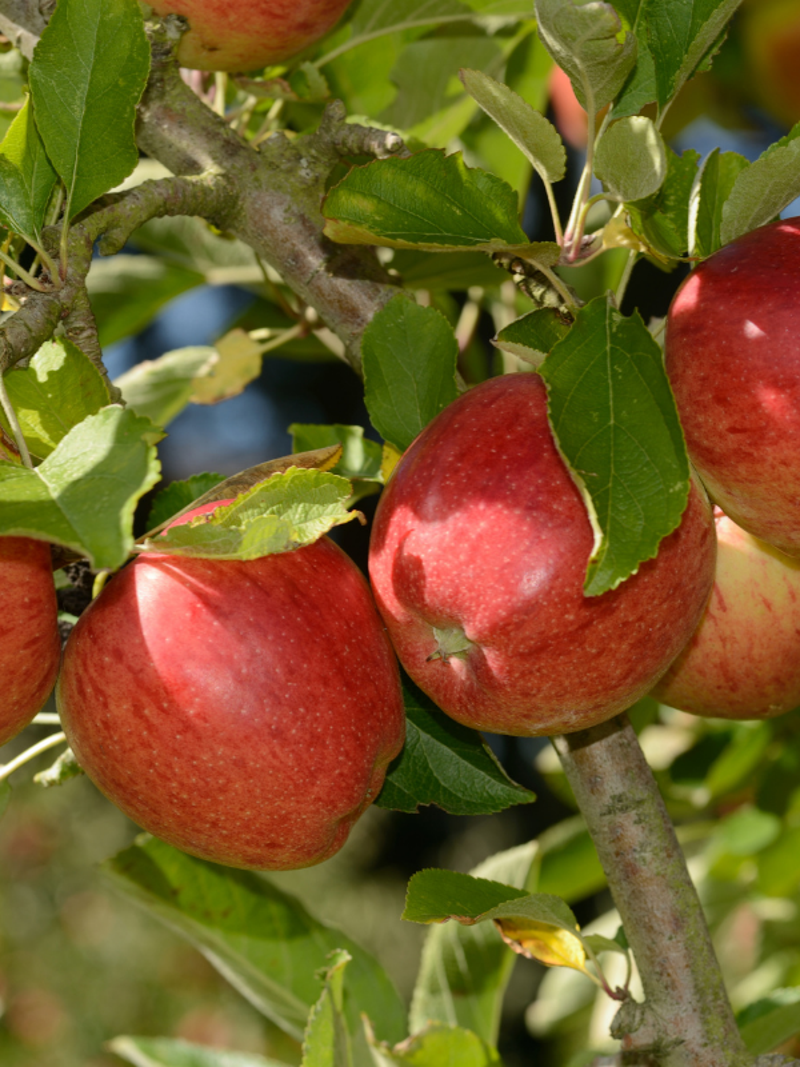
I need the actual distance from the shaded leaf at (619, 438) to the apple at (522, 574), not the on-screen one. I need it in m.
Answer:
0.033 m
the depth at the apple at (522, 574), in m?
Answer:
0.292 m
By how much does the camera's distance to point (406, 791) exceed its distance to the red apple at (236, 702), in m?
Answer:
0.051 m
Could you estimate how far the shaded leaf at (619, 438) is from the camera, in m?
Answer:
0.284 m
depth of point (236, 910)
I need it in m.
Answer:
0.428 m
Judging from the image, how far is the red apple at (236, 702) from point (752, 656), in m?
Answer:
0.135 m
